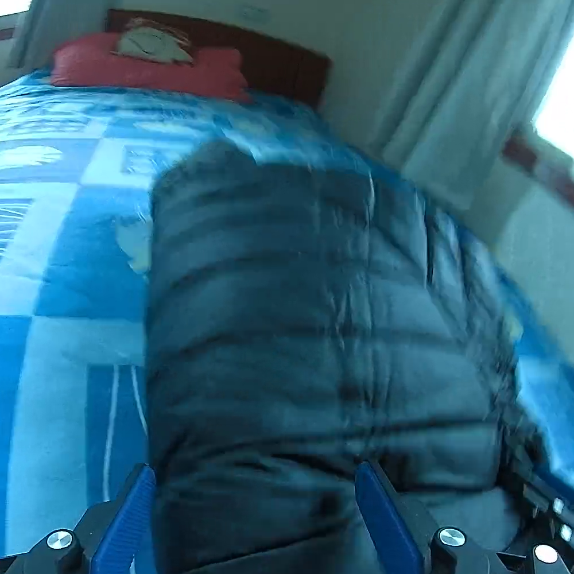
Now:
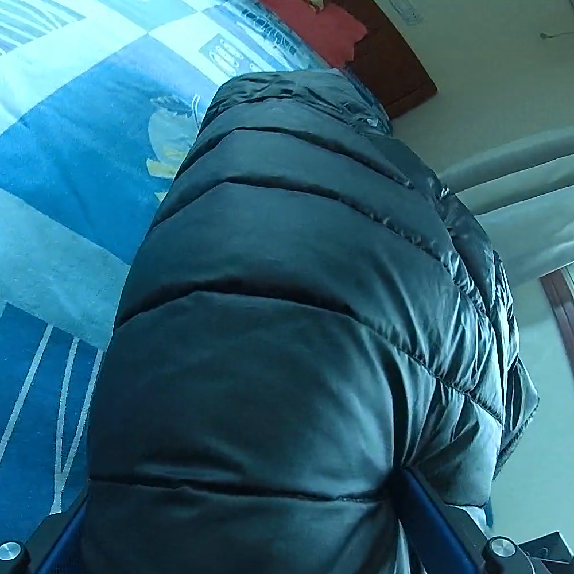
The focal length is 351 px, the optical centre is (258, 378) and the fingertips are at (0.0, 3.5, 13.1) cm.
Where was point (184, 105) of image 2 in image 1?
[132, 216]
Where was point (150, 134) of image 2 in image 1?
[120, 246]
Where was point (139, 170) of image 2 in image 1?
[125, 270]
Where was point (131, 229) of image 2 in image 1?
[136, 303]
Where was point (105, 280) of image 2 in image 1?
[133, 334]
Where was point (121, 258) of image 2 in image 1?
[137, 319]
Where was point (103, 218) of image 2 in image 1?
[117, 305]
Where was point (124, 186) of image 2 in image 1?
[121, 284]
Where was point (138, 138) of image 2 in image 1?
[114, 252]
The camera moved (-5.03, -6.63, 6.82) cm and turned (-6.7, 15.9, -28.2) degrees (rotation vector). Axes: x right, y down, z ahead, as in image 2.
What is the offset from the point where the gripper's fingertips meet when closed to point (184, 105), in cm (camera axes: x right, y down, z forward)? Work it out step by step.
In image 1: (132, 216)
Lens distortion: too large to triangulate
Depth ≈ 17.6 cm
Right of the camera ≈ -4.9 cm
Down from the camera ≈ -18.1 cm
Offset = (right, down, depth) - fingertips = (-4.9, -18.1, 17.6) - (0.0, 3.5, 13.1) = (-4.9, -21.6, 4.5) cm
Between the fingers? no
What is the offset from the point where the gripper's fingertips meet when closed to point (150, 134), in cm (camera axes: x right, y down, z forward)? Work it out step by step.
In image 1: (120, 246)
Lens distortion: too large to triangulate
Depth ≈ 14.8 cm
Right of the camera ≈ -5.8 cm
Down from the camera ≈ -13.1 cm
Offset = (right, down, depth) - fingertips = (-5.8, -13.1, 14.8) - (0.0, 3.5, 13.1) = (-5.8, -16.6, 1.7) cm
Between the fingers? no
